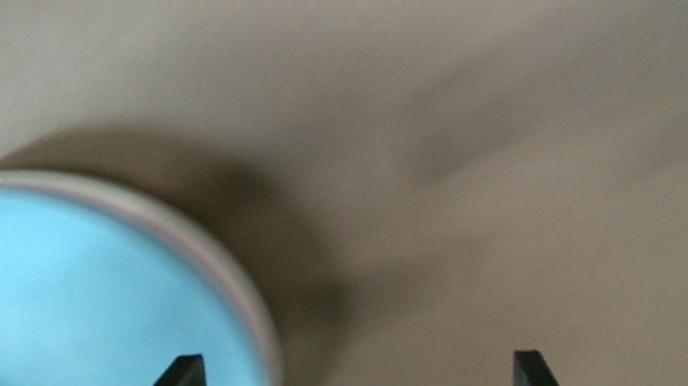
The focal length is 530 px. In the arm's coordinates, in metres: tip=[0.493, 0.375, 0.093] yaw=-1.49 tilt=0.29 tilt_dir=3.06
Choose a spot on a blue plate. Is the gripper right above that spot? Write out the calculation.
Blue plate: at (82, 316)
Going straight down, the gripper lands at: (381, 219)
Offset right in the picture ≈ -0.142 m
Offset up in the picture ≈ -0.040 m
Picture right, in the arm's axes = (cos(yaw), sin(yaw)) = (cos(-1.49), sin(-1.49)) = (0.081, -0.997)
Picture up, in the arm's axes = (-sin(yaw), cos(yaw)) = (0.997, 0.081)
Move = offset right × picture right + offset up × picture up = -0.142 × (0.081, -0.997) + (-0.040) × (0.997, 0.081) = (-0.051, 0.138) m
Target = tip + move = (0.493, 0.375) + (-0.051, 0.138) = (0.442, 0.513) m
Distance to move = √((-0.051)² + 0.138²) = 0.147 m
Lined up (within 0.02 m)? 0.147 ≥ 0.02, so no
